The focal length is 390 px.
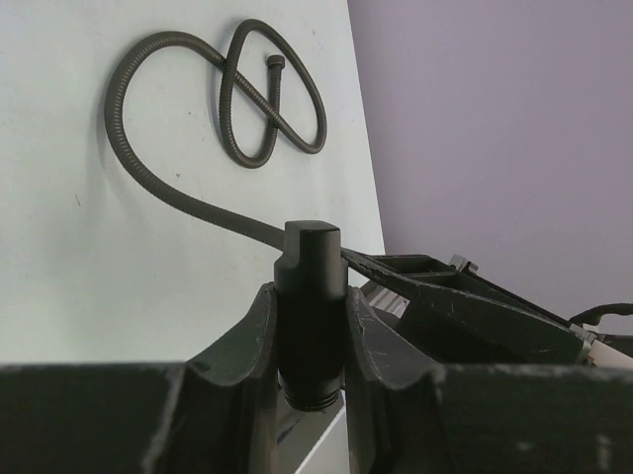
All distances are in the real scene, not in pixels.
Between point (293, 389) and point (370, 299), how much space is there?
2.196ft

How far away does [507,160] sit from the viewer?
0.77 meters

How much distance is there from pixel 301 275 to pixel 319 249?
0.40 inches

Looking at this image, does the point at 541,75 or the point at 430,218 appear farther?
the point at 430,218

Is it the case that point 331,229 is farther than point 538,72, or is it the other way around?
point 538,72

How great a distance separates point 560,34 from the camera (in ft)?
2.25

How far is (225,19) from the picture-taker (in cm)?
45.7

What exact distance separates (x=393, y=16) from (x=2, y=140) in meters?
0.78

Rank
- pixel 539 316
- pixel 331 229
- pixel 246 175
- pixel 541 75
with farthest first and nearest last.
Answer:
pixel 541 75
pixel 246 175
pixel 539 316
pixel 331 229

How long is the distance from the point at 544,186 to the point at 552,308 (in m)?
0.25

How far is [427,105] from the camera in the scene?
2.693 feet

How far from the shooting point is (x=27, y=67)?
0.896 ft

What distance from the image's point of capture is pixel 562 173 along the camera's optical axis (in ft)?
2.40

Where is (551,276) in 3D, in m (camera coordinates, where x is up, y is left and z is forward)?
(-0.073, -0.470, 0.778)

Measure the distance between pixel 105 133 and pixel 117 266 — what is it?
11.2cm

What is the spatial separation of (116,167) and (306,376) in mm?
284

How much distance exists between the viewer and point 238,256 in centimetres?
45.5

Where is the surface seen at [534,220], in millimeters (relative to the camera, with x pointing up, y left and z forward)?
(39, -431, 771)

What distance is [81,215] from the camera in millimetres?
300

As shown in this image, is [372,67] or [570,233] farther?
[372,67]

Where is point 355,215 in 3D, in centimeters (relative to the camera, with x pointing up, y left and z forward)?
(4.7, -6.9, 74.8)

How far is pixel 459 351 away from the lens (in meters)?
0.20

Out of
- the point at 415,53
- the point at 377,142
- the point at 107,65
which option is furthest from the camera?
the point at 377,142
